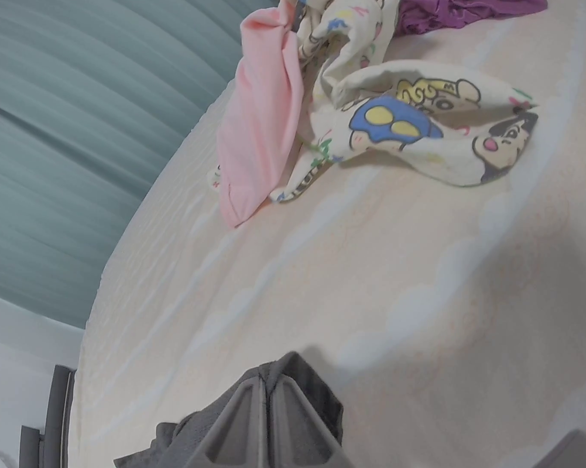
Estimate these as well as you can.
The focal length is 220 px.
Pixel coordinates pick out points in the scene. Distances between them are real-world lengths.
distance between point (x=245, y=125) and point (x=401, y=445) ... 211 millimetres.
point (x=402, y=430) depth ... 62 millimetres.
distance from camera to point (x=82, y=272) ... 1327 millimetres.
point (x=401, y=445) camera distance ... 59 millimetres.
